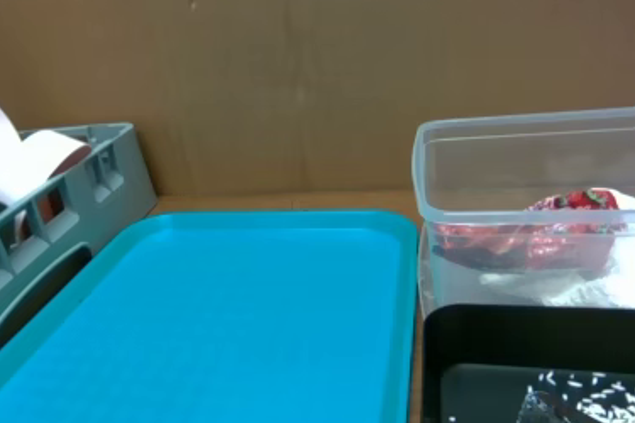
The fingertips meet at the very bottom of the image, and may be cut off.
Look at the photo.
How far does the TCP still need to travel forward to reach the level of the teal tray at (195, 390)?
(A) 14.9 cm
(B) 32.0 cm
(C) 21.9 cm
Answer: C
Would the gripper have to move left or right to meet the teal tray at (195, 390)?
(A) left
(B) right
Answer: A
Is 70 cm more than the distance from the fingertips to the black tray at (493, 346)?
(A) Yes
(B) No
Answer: A
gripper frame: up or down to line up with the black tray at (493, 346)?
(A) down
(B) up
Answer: A
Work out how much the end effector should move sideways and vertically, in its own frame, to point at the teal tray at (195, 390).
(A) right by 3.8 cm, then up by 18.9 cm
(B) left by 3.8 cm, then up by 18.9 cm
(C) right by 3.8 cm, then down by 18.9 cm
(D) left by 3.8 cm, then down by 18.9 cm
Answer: D
